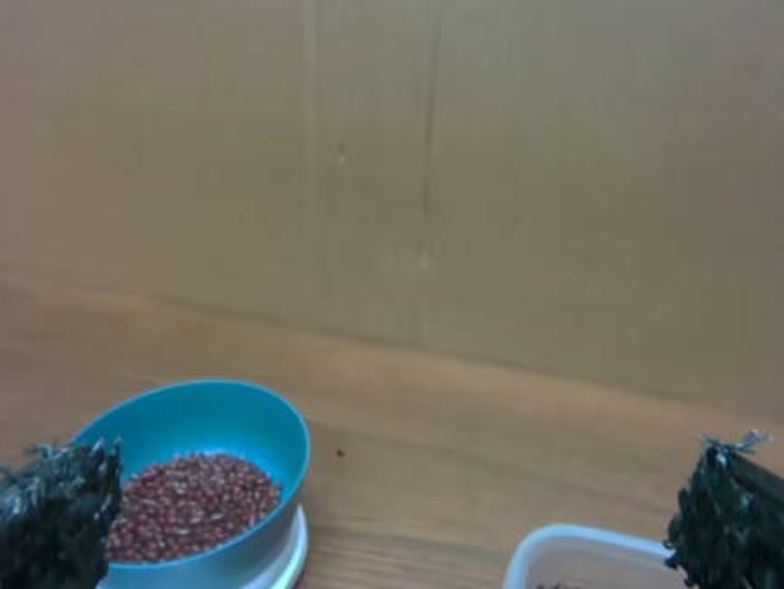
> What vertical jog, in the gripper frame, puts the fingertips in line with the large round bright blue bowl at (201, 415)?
0.231 m down
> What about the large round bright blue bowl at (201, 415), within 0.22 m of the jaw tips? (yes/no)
no
